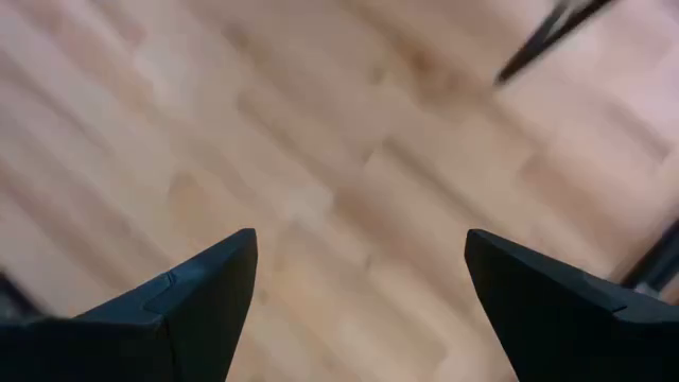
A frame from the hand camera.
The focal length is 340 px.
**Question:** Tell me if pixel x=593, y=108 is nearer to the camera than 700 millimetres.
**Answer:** Yes.

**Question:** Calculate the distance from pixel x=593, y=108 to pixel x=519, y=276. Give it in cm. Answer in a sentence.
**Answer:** The distance of pixel x=593, y=108 from pixel x=519, y=276 is about 37.8 centimetres.

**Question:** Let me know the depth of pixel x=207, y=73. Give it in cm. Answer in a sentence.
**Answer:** Looking through the camera, pixel x=207, y=73 is about 39.7 centimetres away.

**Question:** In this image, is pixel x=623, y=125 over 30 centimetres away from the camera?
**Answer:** Yes.

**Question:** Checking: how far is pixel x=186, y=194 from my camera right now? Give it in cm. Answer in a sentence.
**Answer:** The depth of pixel x=186, y=194 is 39.2 centimetres.

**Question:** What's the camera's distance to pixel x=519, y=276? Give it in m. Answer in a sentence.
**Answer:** From the lens, pixel x=519, y=276 is about 0.081 metres away.

